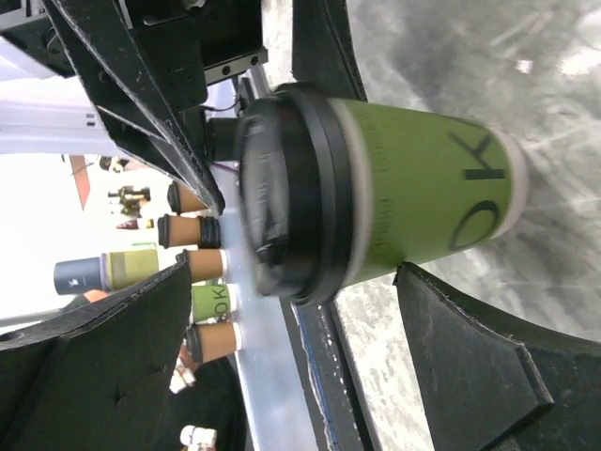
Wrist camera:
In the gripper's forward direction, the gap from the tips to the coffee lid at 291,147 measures 13 mm.
